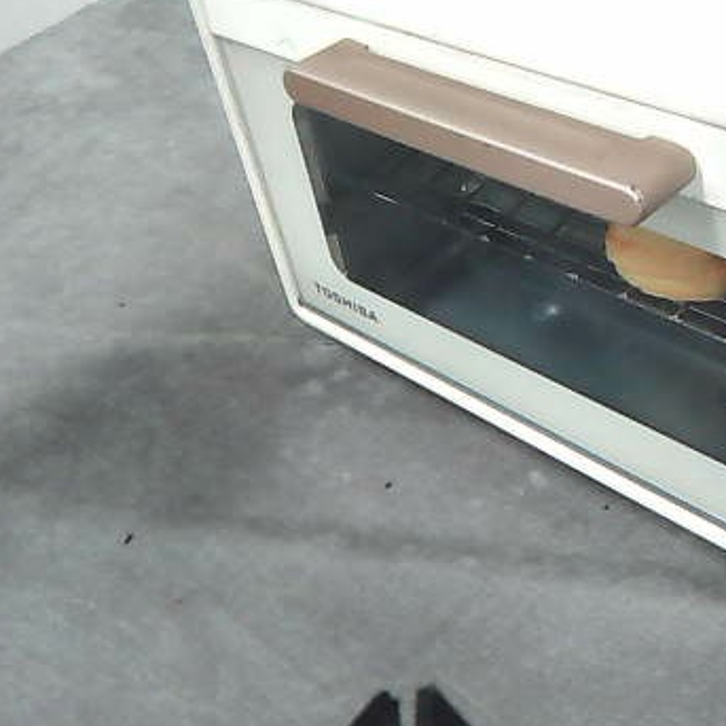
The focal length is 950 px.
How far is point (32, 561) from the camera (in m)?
0.449
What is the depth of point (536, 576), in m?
0.402
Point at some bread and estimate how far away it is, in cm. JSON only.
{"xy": [661, 263], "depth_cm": 33.4}
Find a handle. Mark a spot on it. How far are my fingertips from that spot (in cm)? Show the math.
Where the fingertips would meet: at (409, 721), depth ≈ 12.3 cm
Handle: at (612, 176), depth ≈ 25.1 cm
Forward = object depth − fingertip depth = 25.1 − 12.3 = 12.8 cm
Right of the fingertips ≈ 5.4 cm
Down from the fingertips ≈ -11.2 cm
Distance = √(forward² + right² + down²) = √(12.8² + 5.4² + (-11.2)²) = 17.8 cm
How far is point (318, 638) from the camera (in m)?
0.400
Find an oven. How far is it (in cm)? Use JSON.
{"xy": [434, 236], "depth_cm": 49.3}
